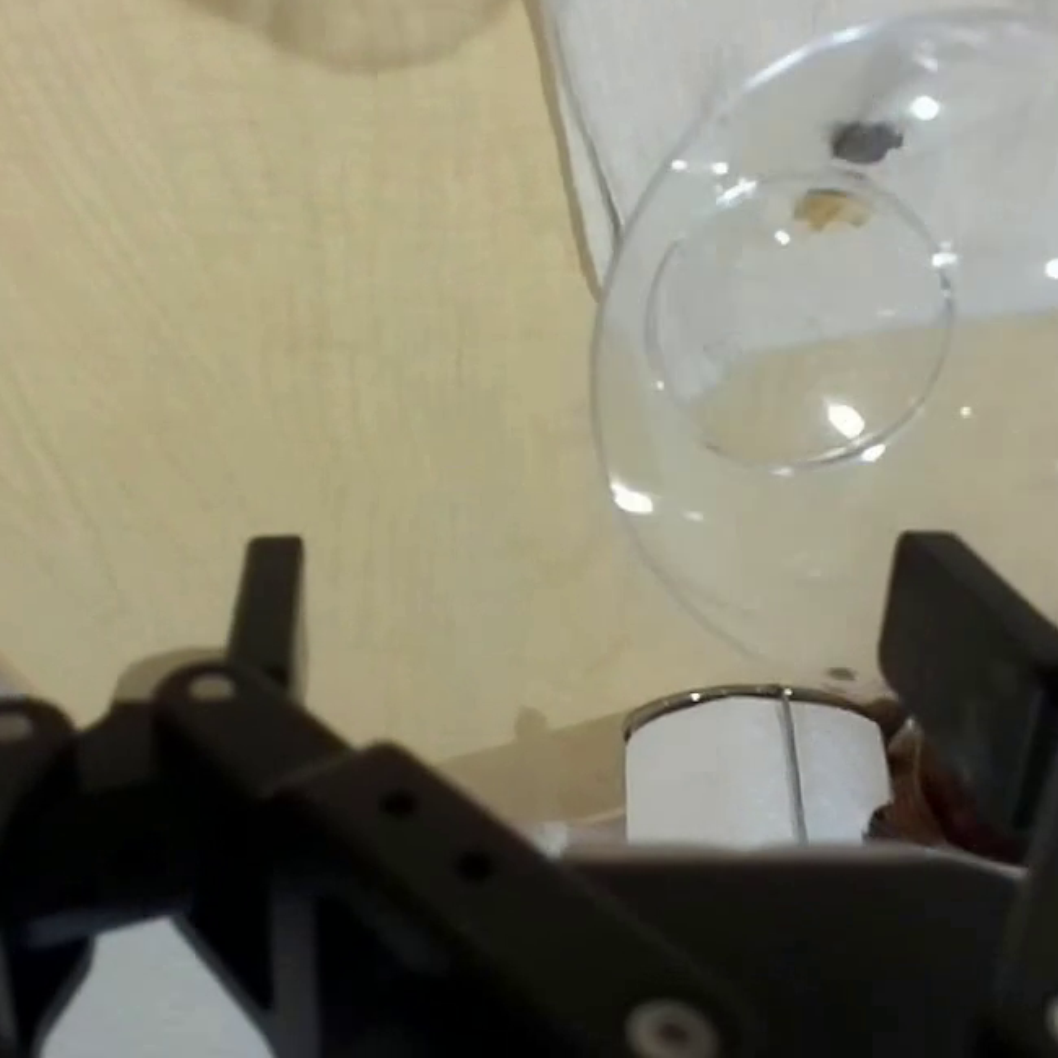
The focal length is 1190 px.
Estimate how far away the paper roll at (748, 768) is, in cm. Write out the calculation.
True size ≈ 15.6 cm
Edge pixels: (625, 773), (883, 764)
Size in the image = √((883 − 625)² + (773 − 764)²) = 258 px
Distance from the camera = focal length × true size / size in the image = 1190 × 15.6 / 258 = 72.0 cm
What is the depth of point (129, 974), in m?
1.023
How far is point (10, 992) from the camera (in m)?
0.092
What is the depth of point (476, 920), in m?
0.080
